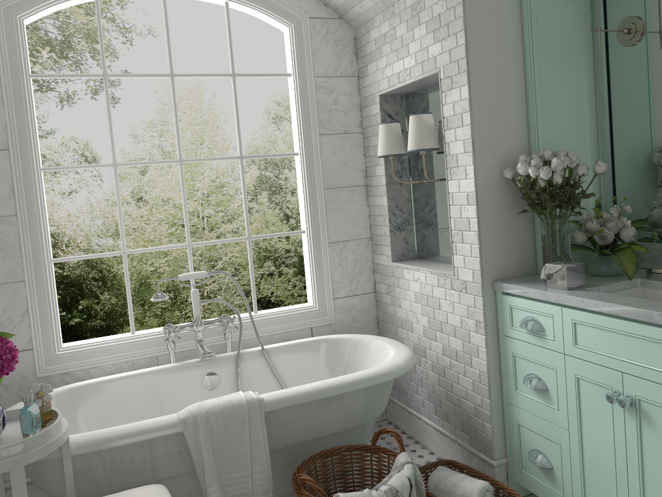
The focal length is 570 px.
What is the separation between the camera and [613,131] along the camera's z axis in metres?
3.02

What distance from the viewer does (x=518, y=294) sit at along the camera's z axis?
9.05ft

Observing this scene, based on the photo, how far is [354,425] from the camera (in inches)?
113

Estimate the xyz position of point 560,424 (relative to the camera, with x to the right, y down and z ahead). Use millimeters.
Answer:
(1041, 909, 2601)

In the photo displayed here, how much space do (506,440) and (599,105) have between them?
6.02ft

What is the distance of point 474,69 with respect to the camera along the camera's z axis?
9.36 ft

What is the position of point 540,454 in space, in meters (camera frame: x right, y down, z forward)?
(1.00, 1.10, 2.74)

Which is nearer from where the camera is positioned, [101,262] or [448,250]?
[448,250]

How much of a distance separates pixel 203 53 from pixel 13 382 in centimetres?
637

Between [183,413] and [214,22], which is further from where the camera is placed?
[214,22]

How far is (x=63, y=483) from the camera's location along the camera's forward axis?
95.0 inches

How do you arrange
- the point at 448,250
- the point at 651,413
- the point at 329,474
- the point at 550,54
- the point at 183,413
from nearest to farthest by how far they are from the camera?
the point at 651,413 → the point at 183,413 → the point at 329,474 → the point at 550,54 → the point at 448,250

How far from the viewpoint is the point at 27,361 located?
320 centimetres

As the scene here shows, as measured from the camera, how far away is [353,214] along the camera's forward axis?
3951 millimetres

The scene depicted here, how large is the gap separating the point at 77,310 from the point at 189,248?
5.26 m

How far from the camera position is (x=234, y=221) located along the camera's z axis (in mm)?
8798

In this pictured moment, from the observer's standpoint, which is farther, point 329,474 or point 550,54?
point 550,54

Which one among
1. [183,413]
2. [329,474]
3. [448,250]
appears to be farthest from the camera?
[448,250]

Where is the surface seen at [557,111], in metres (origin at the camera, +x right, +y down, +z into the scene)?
(1.18, -0.59, 2.99)

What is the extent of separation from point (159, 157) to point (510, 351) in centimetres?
664

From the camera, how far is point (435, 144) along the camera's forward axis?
10.3ft

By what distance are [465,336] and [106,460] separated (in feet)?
6.04

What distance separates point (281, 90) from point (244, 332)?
238 inches
